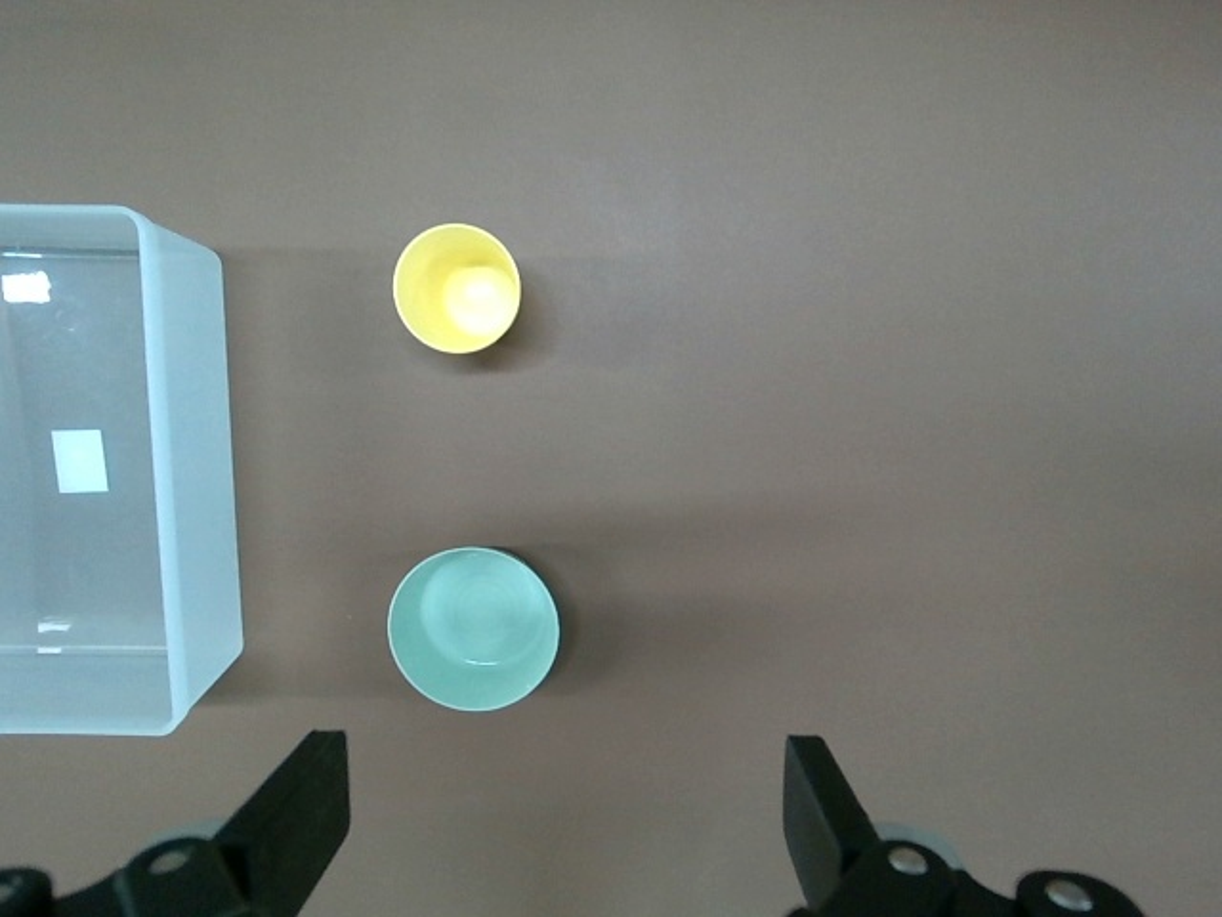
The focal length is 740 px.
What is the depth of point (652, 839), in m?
0.582
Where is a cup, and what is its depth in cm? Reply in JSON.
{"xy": [455, 287], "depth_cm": 51.2}
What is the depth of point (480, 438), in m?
0.531
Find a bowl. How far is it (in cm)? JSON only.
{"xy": [472, 631], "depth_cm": 54.7}
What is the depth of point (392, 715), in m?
0.563
